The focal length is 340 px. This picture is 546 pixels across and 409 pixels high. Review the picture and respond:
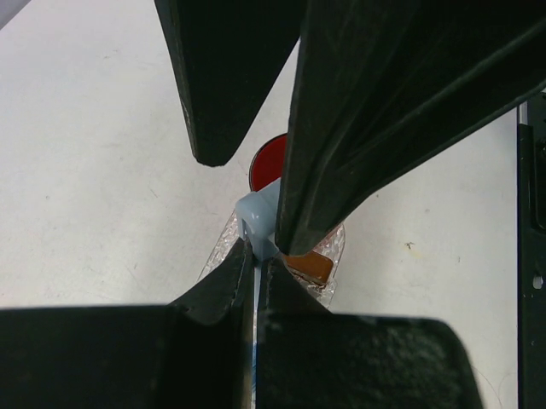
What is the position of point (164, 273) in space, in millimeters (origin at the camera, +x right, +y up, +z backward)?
(-103, -62, -321)

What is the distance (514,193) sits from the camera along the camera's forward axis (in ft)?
1.19

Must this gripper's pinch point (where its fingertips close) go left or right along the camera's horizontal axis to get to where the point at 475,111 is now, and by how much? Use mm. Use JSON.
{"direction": "right", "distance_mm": 46}

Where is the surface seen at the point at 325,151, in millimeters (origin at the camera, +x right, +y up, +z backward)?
(10, 11, -64)

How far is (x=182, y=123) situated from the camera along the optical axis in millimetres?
399

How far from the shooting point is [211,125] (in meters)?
0.11

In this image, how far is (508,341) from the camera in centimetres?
29.8

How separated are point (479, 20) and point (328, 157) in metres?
0.03

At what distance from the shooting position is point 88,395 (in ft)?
0.09

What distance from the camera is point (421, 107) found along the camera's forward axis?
0.218 ft

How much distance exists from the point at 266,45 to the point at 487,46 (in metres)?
0.07

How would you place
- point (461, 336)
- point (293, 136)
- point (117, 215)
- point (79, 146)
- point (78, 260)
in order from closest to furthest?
1. point (293, 136)
2. point (461, 336)
3. point (78, 260)
4. point (117, 215)
5. point (79, 146)

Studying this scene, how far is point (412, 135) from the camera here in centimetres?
7.7

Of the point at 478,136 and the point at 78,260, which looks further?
the point at 478,136

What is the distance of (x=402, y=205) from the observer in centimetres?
35.5

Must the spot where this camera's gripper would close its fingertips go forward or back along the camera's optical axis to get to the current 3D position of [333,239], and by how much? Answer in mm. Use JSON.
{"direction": "forward", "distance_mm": 186}

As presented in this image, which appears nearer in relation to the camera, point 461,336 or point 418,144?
point 418,144

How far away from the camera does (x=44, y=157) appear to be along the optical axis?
377 millimetres

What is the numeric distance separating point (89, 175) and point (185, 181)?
0.352 ft

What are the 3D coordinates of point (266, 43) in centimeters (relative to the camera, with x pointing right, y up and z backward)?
(-0.1, 5.3, -10.7)

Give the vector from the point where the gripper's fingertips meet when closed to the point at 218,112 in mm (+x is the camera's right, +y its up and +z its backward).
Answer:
(-12, 49, 38)

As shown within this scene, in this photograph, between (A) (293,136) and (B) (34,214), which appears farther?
(B) (34,214)

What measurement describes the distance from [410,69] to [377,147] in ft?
0.07

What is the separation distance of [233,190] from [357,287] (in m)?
0.16

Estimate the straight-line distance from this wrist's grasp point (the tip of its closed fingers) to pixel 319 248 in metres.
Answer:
0.19

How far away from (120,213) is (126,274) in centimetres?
6.7

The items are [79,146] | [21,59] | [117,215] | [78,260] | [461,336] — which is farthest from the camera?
[21,59]
